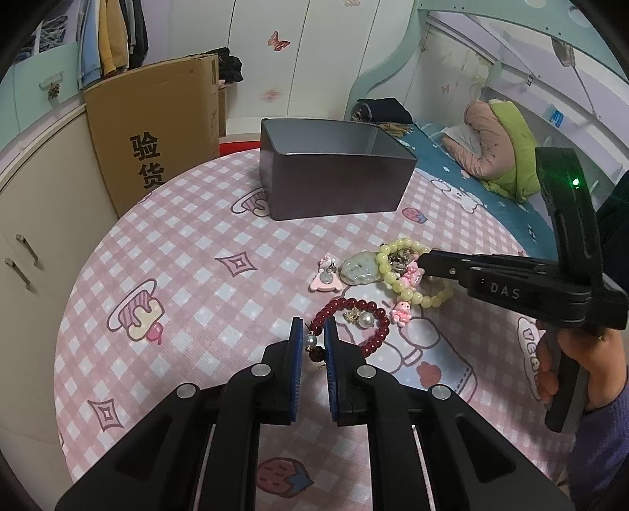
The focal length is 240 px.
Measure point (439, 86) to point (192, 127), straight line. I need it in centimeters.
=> 172.0 centimeters
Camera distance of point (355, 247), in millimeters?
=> Depth: 219 millimeters.
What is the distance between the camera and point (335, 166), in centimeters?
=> Maybe 19.4 centimeters.
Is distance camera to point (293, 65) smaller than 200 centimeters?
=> Yes.
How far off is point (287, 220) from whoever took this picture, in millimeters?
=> Depth: 227 millimeters.
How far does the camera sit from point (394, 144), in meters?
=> 0.244 meters, roughly.
